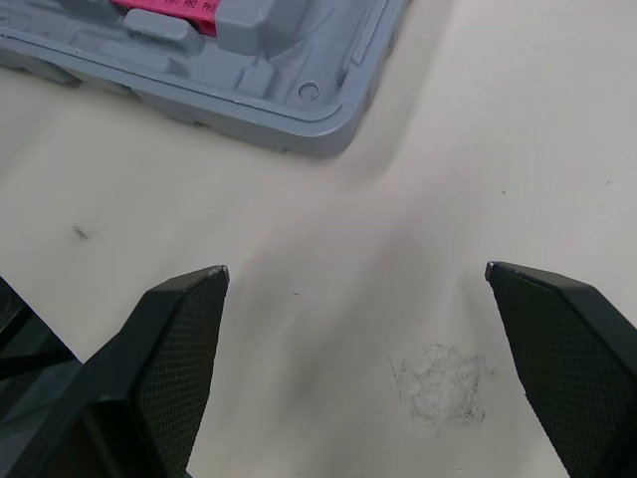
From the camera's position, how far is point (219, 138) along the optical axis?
141 millimetres

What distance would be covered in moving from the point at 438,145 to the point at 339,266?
2.12 inches

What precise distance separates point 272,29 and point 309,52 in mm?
15

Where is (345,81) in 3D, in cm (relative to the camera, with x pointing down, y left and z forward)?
(-4.9, -0.8, 12.1)

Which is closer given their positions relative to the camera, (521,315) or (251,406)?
(521,315)

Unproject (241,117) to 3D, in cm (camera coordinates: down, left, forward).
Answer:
(-3.8, 2.5, 12.2)

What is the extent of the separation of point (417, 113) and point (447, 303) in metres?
0.067

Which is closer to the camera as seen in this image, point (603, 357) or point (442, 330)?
point (603, 357)

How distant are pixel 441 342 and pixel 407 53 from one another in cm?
10.4

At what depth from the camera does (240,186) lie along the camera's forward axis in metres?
0.136

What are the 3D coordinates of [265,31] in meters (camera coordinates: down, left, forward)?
(-0.071, 0.019, 0.133)

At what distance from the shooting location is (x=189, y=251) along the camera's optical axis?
13.2 centimetres

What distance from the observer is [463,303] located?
0.121 meters

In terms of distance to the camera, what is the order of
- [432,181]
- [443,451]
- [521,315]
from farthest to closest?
[432,181] > [443,451] > [521,315]

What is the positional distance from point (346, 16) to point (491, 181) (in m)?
0.078

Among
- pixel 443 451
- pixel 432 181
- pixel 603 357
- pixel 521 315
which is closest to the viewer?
pixel 603 357

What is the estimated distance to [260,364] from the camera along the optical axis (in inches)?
4.80

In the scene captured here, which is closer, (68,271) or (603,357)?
(603,357)

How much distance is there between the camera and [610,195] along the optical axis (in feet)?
0.411

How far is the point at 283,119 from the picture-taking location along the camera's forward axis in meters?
0.120

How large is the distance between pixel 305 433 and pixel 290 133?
0.091 metres

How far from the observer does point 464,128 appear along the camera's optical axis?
0.444ft

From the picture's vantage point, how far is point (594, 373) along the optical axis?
0.063 m
